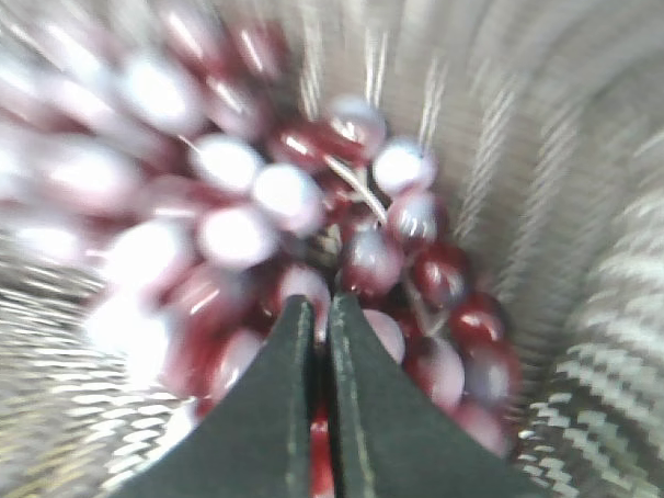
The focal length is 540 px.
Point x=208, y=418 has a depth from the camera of 7.6 cm.
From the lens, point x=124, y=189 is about 15.3 cm away.
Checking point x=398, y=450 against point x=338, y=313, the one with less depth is point x=398, y=450.
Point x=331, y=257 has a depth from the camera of 16.9 cm.
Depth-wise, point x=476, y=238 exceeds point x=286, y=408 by 8.8 cm.
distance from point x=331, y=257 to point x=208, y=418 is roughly 9.7 cm
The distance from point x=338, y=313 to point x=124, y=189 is 8.1 cm.
